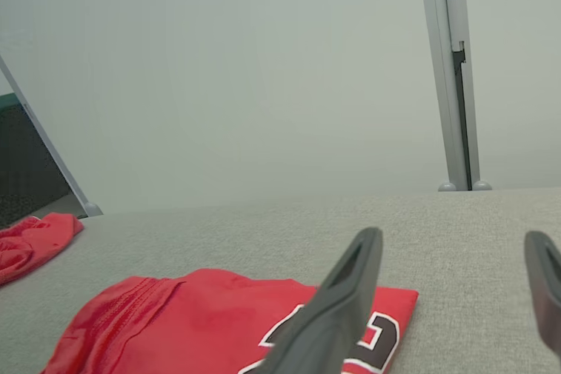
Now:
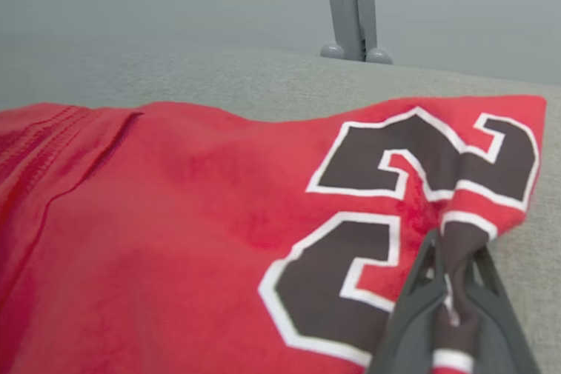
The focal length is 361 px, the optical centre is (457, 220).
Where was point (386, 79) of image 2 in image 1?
[528, 197]
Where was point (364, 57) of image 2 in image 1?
[470, 187]
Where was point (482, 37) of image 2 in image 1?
[560, 159]
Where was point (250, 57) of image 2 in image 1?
[438, 197]
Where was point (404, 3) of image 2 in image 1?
[500, 147]
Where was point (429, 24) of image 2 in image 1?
[519, 158]
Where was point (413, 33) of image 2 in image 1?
[508, 166]
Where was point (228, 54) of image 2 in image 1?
[424, 197]
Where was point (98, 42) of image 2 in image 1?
[341, 201]
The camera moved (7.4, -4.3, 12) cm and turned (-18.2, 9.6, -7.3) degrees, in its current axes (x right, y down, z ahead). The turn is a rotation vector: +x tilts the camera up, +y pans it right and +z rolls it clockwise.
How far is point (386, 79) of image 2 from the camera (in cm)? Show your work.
In image 1: (528, 197)
Lens distortion: small
Without the rotation = (528, 197) rotated by (18.2, -9.6, 7.3) degrees = (479, 83)
Parallax in x = 479 − 386 = 93 px
Pixels from centre = 479 − 457 = 22 px
Depth = (focal length × move right − pixels from centre × move ahead) / parallax = (361 × 7.4 − 22 × 12) / 93 = (2671.4 − 264) / 93 = 2407.4 / 93 = 25.9 cm
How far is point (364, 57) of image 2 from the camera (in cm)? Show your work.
In image 1: (470, 187)
Lens distortion: small
Without the rotation = (470, 187) rotated by (18.2, -9.6, 7.3) degrees = (420, 61)
Parallax in x = 420 − 364 = 56 px
Pixels from centre = 420 − 457 = -37 px
Depth = (focal length × move right − pixels from centre × move ahead) / parallax = (361 × 7.4 − (-37) × 12) / 56 = (2671.4 − (-444)) / 56 = 3115.4 / 56 = 55.6 cm
